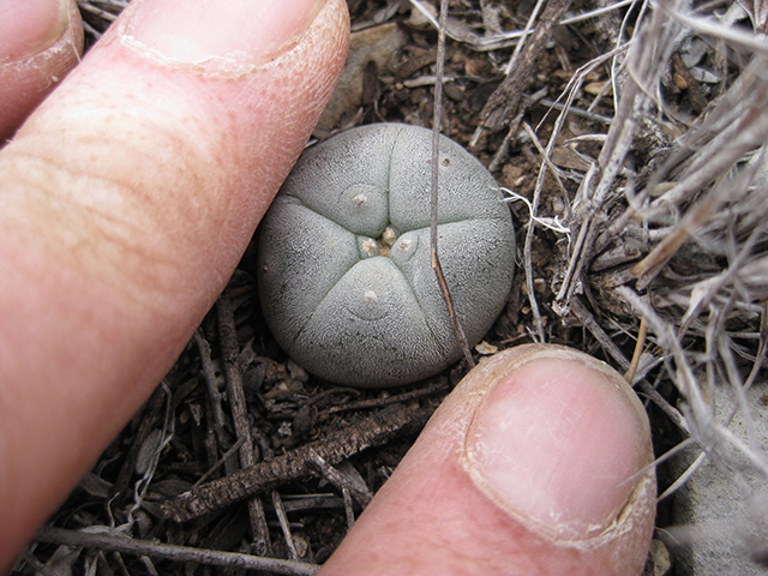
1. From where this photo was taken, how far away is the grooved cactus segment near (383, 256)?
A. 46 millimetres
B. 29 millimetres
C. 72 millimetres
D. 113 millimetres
C
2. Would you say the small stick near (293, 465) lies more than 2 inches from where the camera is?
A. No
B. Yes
B
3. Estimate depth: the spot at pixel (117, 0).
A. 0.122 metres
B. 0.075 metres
B
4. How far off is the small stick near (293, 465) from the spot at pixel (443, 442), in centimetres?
1.6 centimetres
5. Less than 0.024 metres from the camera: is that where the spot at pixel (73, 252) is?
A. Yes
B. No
B
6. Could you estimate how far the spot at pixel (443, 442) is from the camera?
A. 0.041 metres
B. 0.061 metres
B
